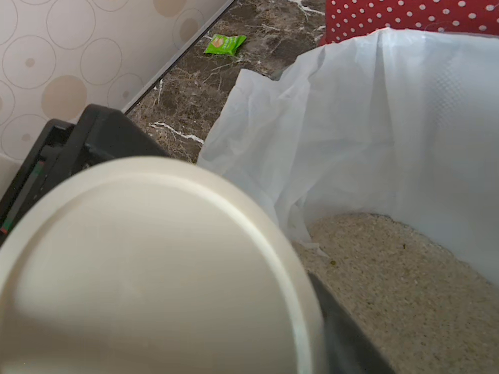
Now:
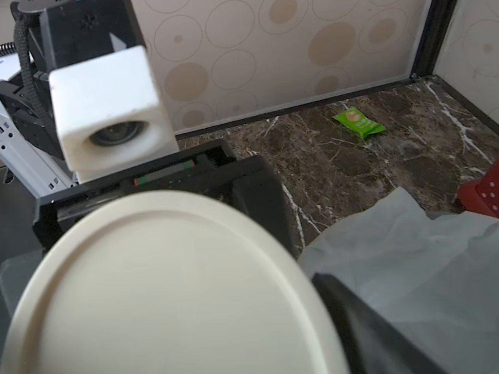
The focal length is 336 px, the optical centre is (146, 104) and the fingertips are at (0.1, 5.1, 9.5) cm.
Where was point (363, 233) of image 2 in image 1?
[229, 131]
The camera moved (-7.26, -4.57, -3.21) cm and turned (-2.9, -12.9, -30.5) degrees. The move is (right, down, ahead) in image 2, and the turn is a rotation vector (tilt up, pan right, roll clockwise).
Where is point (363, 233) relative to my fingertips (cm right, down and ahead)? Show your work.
Same point in image 1: (229, 131)
Lens distortion: small
With the camera's turn undone = (229, 131) rotated by (2.9, 12.9, 30.5) degrees = (287, 178)
Disparity in x = 287 - 363 = -76 px
Pixels from centre = 287 - 146 = 141 px
Depth = (focal length * move right - pixels from centre * move ahead) / disparity = (336 * (-7.26) - 141 * (-3.21)) / (-76) = (-2439.36 - (-452.61)) / (-76) = -1986.75 / (-76) = 26.1 cm
Right of the camera ~ 16.8 cm
Down from the camera ~ 9.5 cm
From the fingertips = (right, down, depth) - fingertips = (16.8, 9.5, 26.1) - (0.1, 5.1, 9.5) = (16.7, 4.4, 16.6) cm
Would the fingertips close on that exact spot? no
